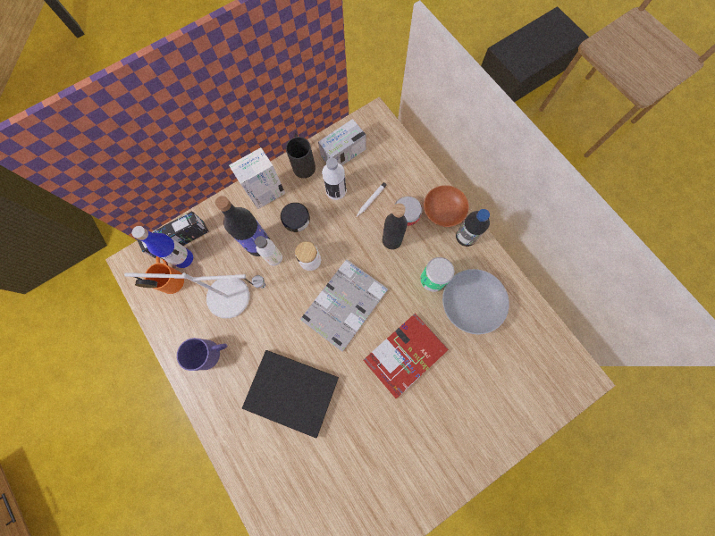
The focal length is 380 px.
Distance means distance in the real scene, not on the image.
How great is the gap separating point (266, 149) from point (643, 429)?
2.153 m

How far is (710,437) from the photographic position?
70.41 inches

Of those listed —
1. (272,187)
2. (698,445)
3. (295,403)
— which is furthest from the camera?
(698,445)

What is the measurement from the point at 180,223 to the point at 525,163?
95.2 cm

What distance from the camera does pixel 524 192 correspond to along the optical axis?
1054 millimetres

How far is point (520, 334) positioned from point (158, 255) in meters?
0.999

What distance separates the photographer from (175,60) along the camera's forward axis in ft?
3.201

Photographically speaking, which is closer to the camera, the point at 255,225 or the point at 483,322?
the point at 255,225

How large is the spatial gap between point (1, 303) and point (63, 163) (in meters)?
1.543

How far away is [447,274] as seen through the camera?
0.982 metres

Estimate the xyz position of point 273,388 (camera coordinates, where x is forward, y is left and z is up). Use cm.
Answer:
(99.9, 22.4, -31.9)

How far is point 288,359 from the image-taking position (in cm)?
101.7

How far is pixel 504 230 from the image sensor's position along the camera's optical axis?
1.258 meters

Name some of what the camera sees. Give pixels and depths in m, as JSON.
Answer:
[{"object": "can", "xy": [437, 274], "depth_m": 0.982}, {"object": "bottle", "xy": [240, 224], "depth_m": 0.915}, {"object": "jar", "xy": [307, 255], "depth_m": 1.016}, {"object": "box", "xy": [343, 143], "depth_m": 1.115}]

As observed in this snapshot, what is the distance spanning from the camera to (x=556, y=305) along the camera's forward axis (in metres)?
1.245

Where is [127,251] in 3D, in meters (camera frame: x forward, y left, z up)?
(1.129, 0.690, 0.050)

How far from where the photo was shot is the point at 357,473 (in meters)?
0.967

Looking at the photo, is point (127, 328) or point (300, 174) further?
point (127, 328)
